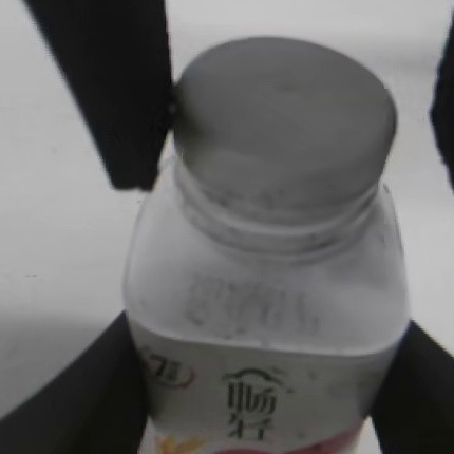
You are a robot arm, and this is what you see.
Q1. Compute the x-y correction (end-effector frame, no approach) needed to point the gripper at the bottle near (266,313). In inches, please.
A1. Roughly 0.0 in right and 1.0 in up.

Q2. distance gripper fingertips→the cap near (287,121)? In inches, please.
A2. That's about 2.3 in.

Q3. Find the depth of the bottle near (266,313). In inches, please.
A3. 3.4 in from the camera.

